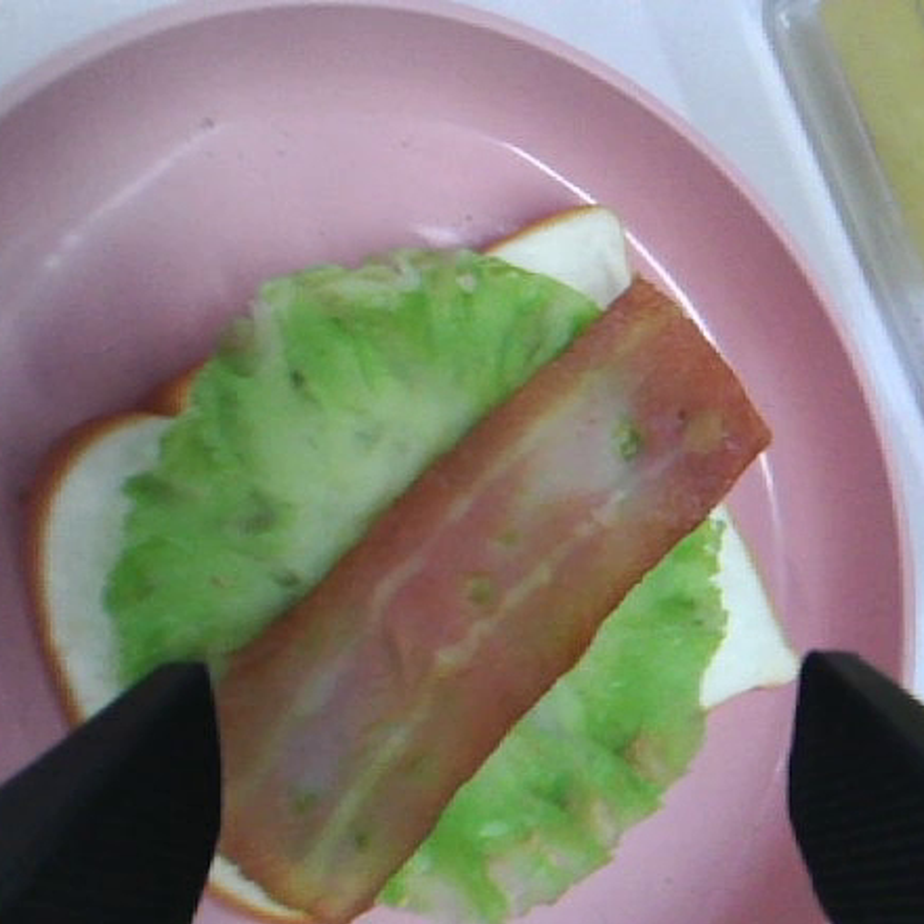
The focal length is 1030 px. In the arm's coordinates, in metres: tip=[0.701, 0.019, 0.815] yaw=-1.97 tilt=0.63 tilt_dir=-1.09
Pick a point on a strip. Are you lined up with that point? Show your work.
Strip: at (372, 698)
Going straight down, the gripper lands at: (357, 682)
Offset right in the picture ~ 0.002 m
Offset up in the picture ~ -0.002 m
Picture right, in the arm's axes = (cos(yaw), sin(yaw)) = (cos(-1.97), sin(-1.97)) = (-0.389, -0.921)
Picture up, in the arm's axes = (-sin(yaw), cos(yaw)) = (0.921, -0.389)
Move = offset right * picture right + offset up * picture up = 0.002 * (-0.389, -0.921) + (-0.002) * (0.921, -0.389) = (-0.003, -0.001) m
Target = tip + move = (0.701, 0.019) + (-0.003, -0.001) = (0.698, 0.018) m
Distance to move = sqrt((-0.003)**2 + (-0.001)**2) = 0.003 m
Lined up (within 0.02 m)? 0.003 < 0.02, so yes
